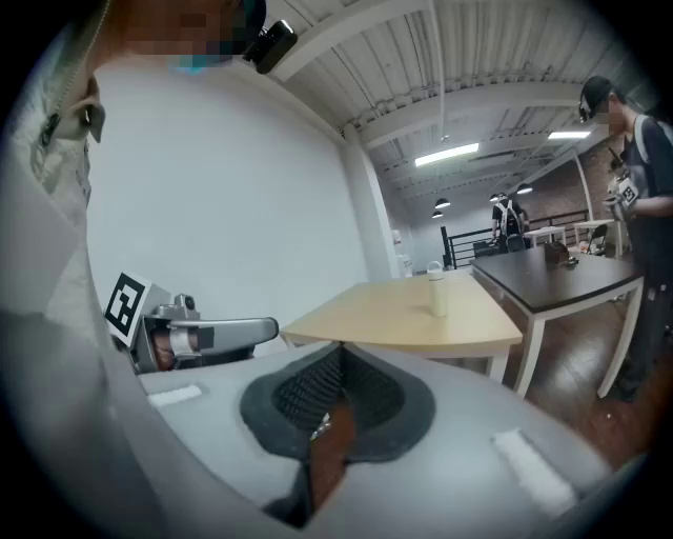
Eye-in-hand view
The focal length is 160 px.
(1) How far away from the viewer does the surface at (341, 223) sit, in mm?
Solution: 1575 millimeters
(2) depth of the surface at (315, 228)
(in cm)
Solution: 122.8 centimeters
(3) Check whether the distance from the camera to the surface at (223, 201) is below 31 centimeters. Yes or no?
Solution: no
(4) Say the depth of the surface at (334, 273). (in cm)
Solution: 135.4 centimeters
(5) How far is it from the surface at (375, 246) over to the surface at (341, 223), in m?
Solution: 0.595 meters
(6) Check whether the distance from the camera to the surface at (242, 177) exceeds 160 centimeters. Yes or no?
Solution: no
